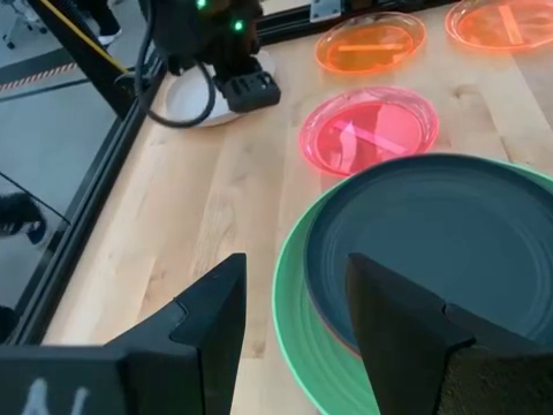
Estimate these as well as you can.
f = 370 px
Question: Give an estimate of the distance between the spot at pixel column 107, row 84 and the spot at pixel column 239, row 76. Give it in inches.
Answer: 58.2

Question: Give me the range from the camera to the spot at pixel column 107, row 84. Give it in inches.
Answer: 65.1

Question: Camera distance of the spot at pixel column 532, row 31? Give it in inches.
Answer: 19.5

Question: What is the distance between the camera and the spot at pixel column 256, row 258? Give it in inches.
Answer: 15.5

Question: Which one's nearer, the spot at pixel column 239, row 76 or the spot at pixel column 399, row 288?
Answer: spot at pixel column 399, row 288

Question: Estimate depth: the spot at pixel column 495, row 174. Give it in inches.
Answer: 12.5

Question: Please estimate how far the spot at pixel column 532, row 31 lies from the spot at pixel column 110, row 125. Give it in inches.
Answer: 94.3

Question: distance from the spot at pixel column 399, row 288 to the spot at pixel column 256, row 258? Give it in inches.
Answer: 12.6

